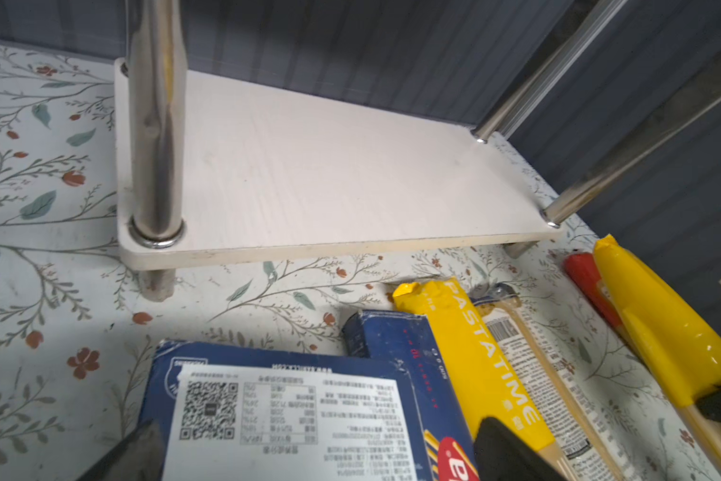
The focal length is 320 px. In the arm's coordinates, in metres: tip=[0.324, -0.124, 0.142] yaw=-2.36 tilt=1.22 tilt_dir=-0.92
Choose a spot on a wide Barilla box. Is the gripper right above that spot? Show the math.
Wide Barilla box: at (294, 434)
Where the gripper would land: (271, 475)
Gap right in the picture ~ 0.009 m
Gap up in the picture ~ 0.015 m
Picture right, in the arm's axes = (cos(yaw), sin(yaw)) = (cos(-2.36), sin(-2.36)) = (-0.710, -0.704)
Picture up, in the arm's axes = (-sin(yaw), cos(yaw)) = (0.704, -0.710)
Move = gap right * picture right + gap up * picture up = 0.009 * (-0.710, -0.704) + 0.015 * (0.704, -0.710) = (0.004, -0.017) m
New position = tip + move = (0.324, -0.124) + (0.004, -0.017) = (0.328, -0.141) m
Distance to move = sqrt(0.004**2 + (-0.017)**2) = 0.017 m
Lined up (within 0.02 m)? 0.017 < 0.02, so yes
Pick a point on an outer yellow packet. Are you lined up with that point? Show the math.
Outer yellow packet: at (490, 390)
Where the gripper would land: (271, 475)
Gap right in the picture ~ 0.191 m
Gap up in the picture ~ 0.072 m
Picture right, in the arm's axes = (cos(yaw), sin(yaw)) = (cos(-2.36), sin(-2.36)) = (-0.710, -0.704)
Picture up, in the arm's axes = (-sin(yaw), cos(yaw)) = (0.704, -0.710)
Move = gap right * picture right + gap up * picture up = 0.191 * (-0.710, -0.704) + 0.072 * (0.704, -0.710) = (-0.085, -0.186) m
New position = tip + move = (0.324, -0.124) + (-0.085, -0.186) = (0.239, -0.310) m
Distance to move = sqrt((-0.085)**2 + (-0.186)**2) = 0.205 m
Lined up (within 0.02 m)? 0.205 >= 0.02, so no
